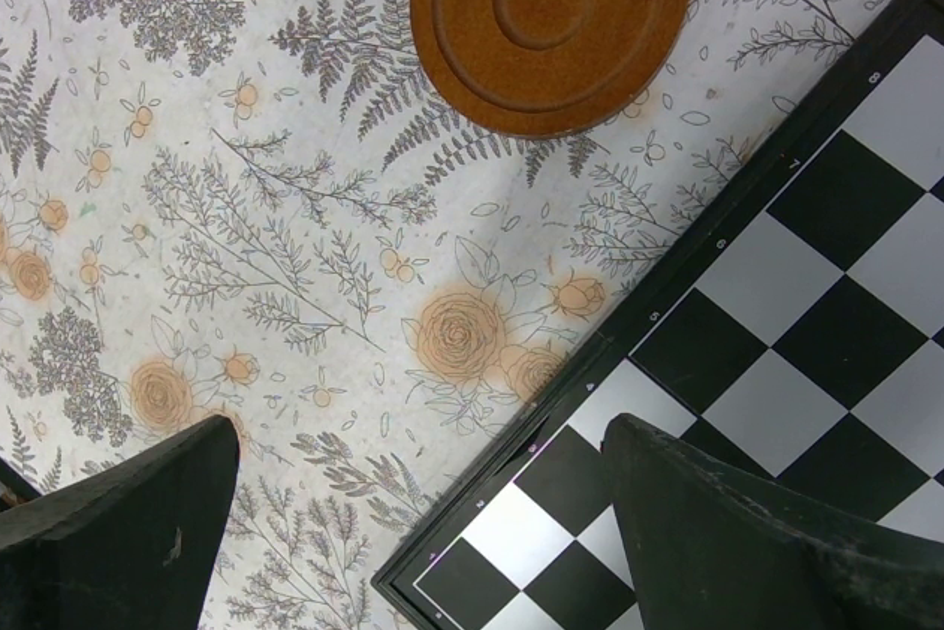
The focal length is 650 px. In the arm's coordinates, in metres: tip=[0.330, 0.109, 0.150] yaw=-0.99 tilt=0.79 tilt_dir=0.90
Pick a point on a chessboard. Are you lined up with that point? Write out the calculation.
Chessboard: at (825, 343)
Where the gripper would land if lowered straight down: (524, 347)
Gap right in the image ≈ 0.112 m
Gap up in the image ≈ 0.009 m
Image right, in the arm's axes = (cos(yaw), sin(yaw)) = (cos(-0.99), sin(-0.99)) = (0.549, -0.836)
Image up, in the arm's axes = (-sin(yaw), cos(yaw)) = (0.836, 0.549)
Move = gap right · image right + gap up · image up = 0.112 · (0.549, -0.836) + 0.009 · (0.836, 0.549) = (0.069, -0.089) m
Target = tip + move = (0.330, 0.109) + (0.069, -0.089) = (0.399, 0.020) m
Distance to move = √(0.069² + (-0.089)²) = 0.113 m
Lined up (within 0.02 m)? 0.113 ≥ 0.02, so no
